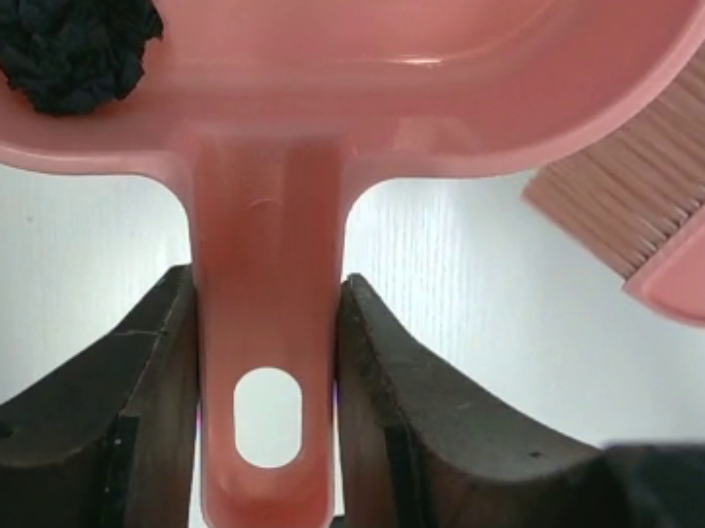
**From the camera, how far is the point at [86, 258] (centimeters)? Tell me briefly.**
The range from the camera to the point at [86, 258] is 45.7 centimeters.

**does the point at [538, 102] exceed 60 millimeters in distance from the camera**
Yes

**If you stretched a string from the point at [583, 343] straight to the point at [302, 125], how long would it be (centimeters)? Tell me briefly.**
The point at [302, 125] lies at a distance from the point at [583, 343] of about 47.3 centimeters.

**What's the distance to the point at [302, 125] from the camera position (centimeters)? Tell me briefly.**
The distance between the lens and the point at [302, 125] is 12.7 centimeters.

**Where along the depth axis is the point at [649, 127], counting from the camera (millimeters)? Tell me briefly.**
The point at [649, 127] sits 335 millimeters from the camera.

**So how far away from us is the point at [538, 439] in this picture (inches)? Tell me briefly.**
Along the camera's viewing axis, the point at [538, 439] is 3.0 inches out.

